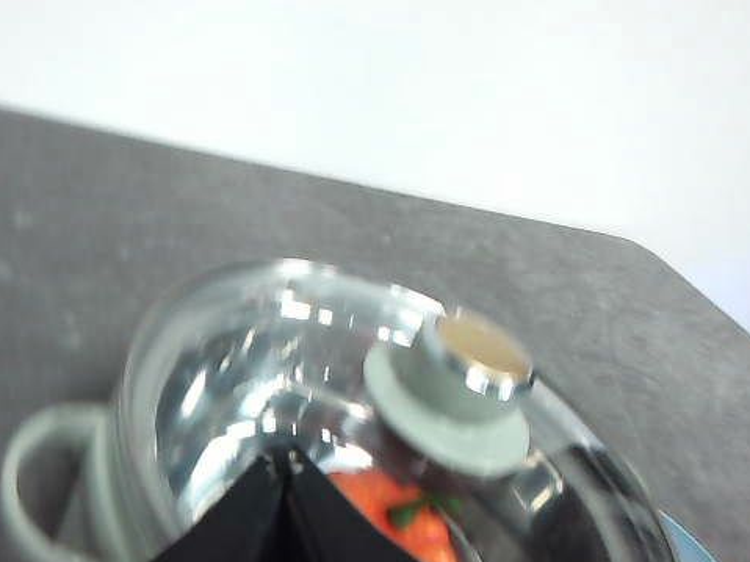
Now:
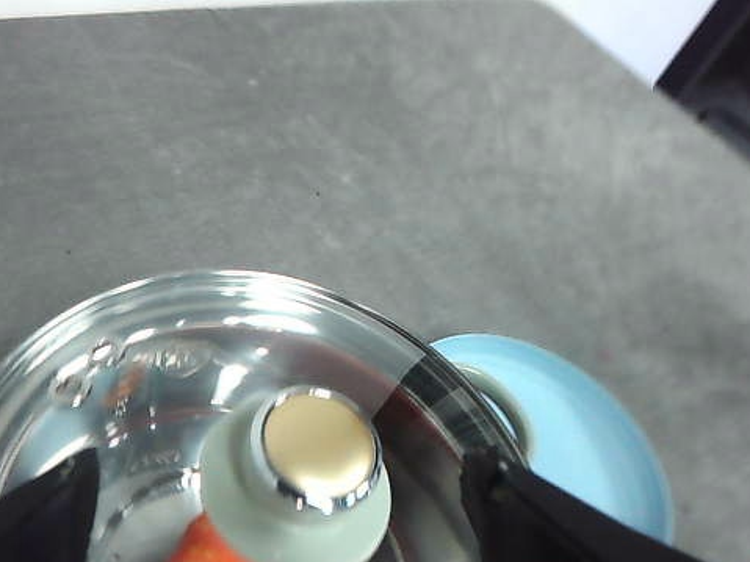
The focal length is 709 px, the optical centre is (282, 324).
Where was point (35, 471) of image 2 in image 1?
[197, 381]
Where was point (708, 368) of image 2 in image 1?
out of view
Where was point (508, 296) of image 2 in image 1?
hidden
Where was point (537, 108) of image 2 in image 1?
[641, 323]
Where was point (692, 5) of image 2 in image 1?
out of view
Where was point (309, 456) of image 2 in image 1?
[471, 355]
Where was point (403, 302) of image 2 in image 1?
hidden
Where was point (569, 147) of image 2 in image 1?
[671, 359]
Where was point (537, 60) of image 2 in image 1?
[642, 290]
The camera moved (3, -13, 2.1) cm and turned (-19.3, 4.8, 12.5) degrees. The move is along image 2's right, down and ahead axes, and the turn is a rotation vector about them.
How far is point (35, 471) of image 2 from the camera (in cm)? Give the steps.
Match in image 1: (197, 381)
Lens distortion: small
Corrected for the turn = (197, 381) rotated by (19.3, -4.8, -12.5) degrees = (121, 164)
Parallax in y = 164 - 471 = -307 px
Pixels from centre = 164 - 324 = -160 px
Depth = (focal length * move down - pixels from centre * move ahead) / parallax = (709 * (-13) - (-160) * 2.1) / (-307) = (-9217 - (-336)) / (-307) = -8881 / (-307) = 28.9 cm
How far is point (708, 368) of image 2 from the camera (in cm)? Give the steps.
Match in image 1: out of view, so can't triangulate
Depth by eye ≈ 61.7 cm
